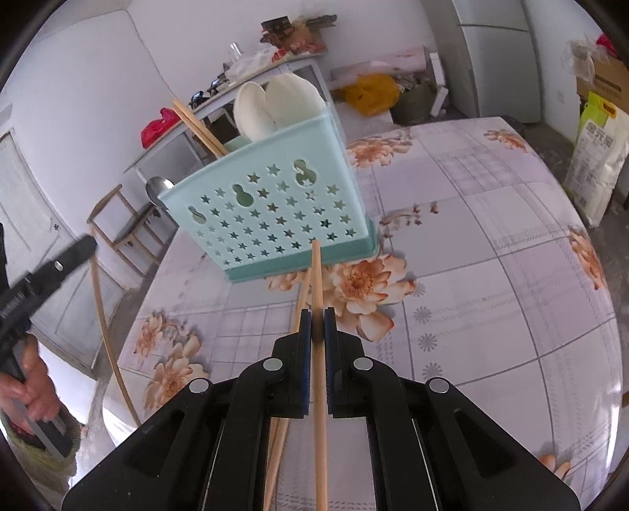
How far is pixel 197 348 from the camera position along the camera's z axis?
0.239m

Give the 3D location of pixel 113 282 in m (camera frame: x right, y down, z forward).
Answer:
(-1.753, 0.203, 1.474)

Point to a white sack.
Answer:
(598,157)

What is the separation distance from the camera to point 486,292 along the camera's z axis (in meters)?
0.164

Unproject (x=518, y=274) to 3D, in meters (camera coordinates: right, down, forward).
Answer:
(0.171, 0.015, 0.157)

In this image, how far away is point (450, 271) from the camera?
7.53 inches

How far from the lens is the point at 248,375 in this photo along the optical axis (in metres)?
0.073

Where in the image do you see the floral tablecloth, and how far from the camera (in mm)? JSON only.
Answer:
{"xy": [491, 275], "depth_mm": 170}

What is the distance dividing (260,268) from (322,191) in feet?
0.402

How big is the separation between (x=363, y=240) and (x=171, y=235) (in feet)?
6.951

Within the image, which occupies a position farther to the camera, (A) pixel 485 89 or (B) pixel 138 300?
(B) pixel 138 300

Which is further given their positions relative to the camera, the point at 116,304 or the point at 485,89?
the point at 116,304

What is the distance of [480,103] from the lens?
1063 mm

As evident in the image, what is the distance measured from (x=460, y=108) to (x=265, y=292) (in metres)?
1.985

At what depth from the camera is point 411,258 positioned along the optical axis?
0.218 m

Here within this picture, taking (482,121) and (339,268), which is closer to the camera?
(339,268)

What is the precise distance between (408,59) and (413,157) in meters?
1.639

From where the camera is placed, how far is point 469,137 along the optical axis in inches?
12.84

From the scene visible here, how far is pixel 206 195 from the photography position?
0.645ft
